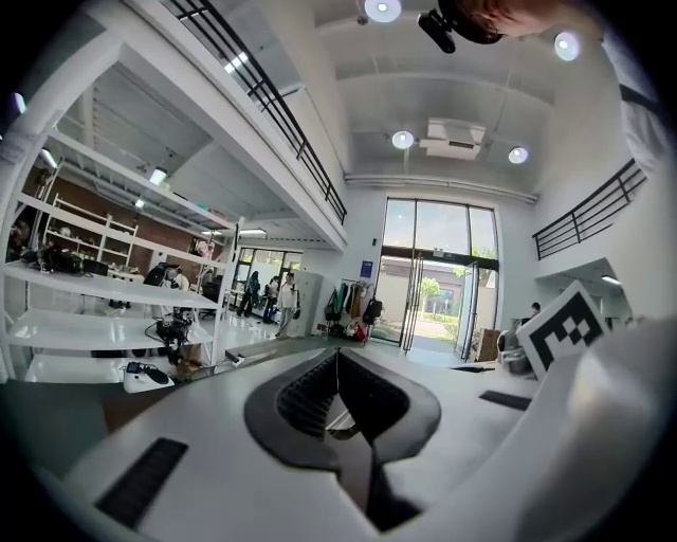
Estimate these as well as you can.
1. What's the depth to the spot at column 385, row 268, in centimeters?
Roughly 446.2 cm
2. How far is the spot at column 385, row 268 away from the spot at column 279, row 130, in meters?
Roughly 4.015 m
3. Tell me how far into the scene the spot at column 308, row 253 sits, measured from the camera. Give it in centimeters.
Roughly 500.4 cm
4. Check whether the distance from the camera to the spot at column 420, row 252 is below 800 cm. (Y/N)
Y
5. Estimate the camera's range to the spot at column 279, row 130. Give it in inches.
Roughly 79.5 in
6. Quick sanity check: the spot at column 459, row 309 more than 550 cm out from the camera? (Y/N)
N
